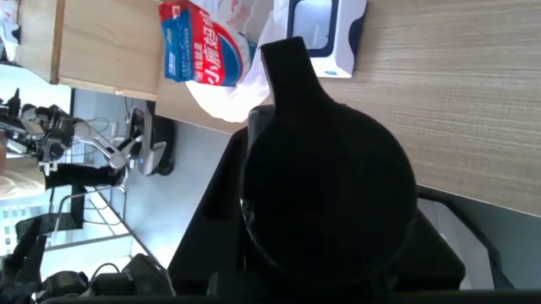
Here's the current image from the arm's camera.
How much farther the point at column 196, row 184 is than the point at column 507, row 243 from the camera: 128.7 centimeters.
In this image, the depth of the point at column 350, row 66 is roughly 38.4 centimeters.
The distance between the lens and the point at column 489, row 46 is 28.7 centimeters.
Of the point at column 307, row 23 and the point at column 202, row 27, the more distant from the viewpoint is the point at column 202, row 27.
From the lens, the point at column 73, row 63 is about 71.9 centimeters away.
